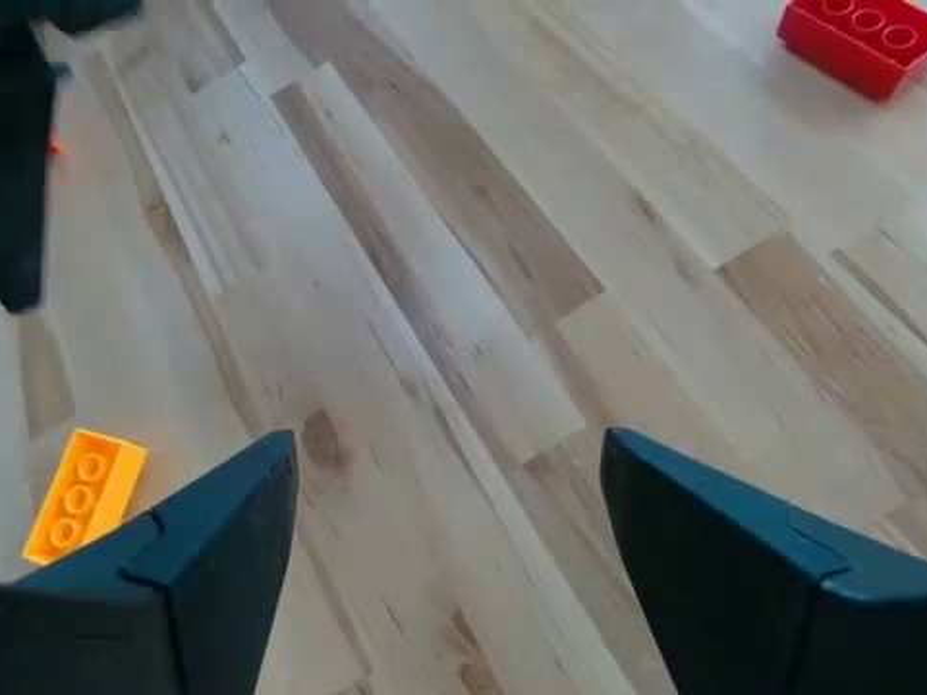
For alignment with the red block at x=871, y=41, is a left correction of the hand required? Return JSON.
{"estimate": false}
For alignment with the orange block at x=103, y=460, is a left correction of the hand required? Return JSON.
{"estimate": true}
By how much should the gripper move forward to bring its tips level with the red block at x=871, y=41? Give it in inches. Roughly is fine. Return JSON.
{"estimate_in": 9}
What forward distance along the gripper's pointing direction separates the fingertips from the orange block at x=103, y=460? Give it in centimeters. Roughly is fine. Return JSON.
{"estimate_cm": 17}
